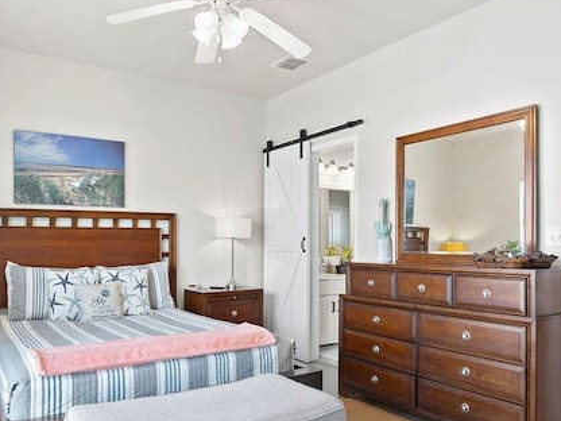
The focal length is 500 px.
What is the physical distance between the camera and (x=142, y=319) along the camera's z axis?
3.61 meters

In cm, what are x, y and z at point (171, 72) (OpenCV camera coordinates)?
(-103, -130, 477)

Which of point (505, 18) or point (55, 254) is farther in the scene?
point (55, 254)

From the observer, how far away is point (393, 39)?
406 centimetres

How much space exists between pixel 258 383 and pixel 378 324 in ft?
4.46

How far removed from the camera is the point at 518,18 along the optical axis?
129 inches

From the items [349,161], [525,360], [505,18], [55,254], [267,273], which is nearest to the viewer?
[525,360]

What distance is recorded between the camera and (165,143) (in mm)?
4992

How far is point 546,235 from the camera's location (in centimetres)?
305

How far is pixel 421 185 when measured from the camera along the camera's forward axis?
3864 millimetres

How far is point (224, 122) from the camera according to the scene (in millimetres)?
5408

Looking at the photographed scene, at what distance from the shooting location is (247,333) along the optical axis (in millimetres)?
2858

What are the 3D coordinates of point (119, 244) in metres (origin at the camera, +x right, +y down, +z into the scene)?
(-1.49, 0.32, 4.56)

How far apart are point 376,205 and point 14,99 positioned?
319cm

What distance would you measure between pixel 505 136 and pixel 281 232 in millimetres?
2585

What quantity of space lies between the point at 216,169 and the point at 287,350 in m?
2.77

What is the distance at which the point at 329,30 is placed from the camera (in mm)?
3865

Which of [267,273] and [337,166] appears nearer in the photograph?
[267,273]

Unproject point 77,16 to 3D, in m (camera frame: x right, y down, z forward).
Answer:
(-1.44, -1.37, 3.59)

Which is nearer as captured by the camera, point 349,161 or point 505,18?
point 505,18

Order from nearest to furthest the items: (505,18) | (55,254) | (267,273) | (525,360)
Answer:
(525,360)
(505,18)
(55,254)
(267,273)

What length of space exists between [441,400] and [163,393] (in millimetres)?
1722

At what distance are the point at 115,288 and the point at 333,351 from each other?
261cm
